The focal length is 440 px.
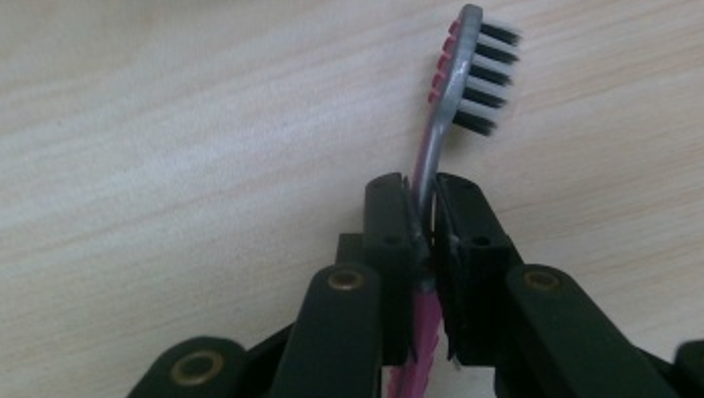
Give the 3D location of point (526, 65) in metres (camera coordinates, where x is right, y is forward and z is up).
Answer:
(0.052, 0.126, 0.039)

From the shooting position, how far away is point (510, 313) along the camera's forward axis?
6.7 centimetres

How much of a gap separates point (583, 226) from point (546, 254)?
1.4 cm

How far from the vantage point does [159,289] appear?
119 mm

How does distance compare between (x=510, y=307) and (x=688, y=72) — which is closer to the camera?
(x=510, y=307)

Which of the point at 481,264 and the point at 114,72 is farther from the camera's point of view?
the point at 114,72

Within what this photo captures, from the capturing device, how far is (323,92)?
0.122 m

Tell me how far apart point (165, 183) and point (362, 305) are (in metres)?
0.077

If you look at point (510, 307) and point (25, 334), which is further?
point (25, 334)

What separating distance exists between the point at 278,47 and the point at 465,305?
8.6cm

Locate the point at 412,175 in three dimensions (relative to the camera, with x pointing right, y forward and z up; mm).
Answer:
(16, 111, 6)

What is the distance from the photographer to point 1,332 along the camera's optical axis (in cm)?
11.7

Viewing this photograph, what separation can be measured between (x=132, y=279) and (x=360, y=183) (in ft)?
0.212

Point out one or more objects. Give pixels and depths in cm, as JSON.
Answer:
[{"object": "counter", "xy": [153, 122], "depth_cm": 12.0}, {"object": "toothbrush", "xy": [453, 104], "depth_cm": 9.5}]

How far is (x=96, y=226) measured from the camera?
11.9 centimetres

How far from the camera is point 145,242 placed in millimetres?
119

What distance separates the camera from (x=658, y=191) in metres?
0.128

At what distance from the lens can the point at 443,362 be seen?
12.3cm
